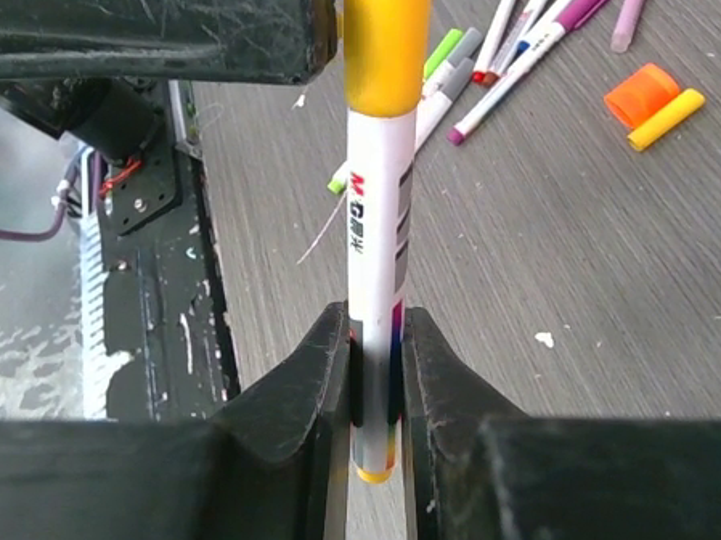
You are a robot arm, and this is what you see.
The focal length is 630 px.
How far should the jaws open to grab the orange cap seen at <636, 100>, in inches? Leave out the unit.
1.4
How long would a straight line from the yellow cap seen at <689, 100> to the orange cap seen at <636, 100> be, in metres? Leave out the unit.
0.027
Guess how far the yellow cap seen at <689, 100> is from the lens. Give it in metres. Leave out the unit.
0.333
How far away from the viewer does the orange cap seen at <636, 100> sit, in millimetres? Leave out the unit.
346
